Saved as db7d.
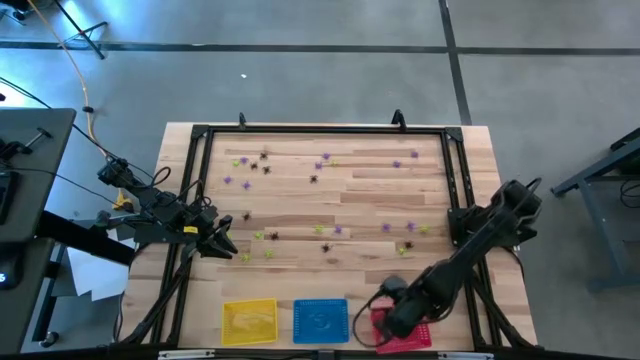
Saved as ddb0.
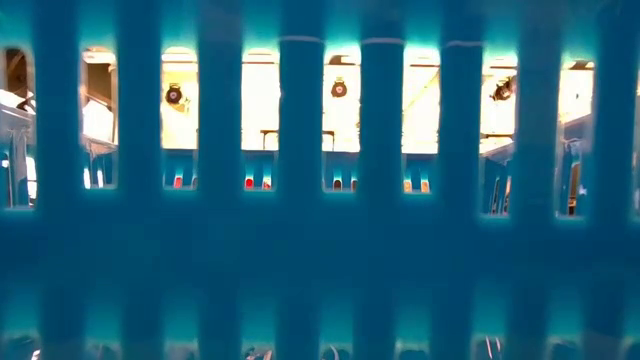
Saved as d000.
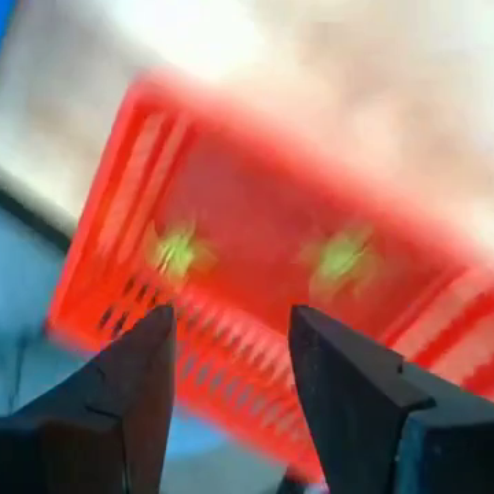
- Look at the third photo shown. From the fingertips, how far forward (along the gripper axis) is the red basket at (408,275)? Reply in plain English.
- 8.1 cm forward.
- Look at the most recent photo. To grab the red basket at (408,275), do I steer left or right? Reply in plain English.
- From what I can see, right.
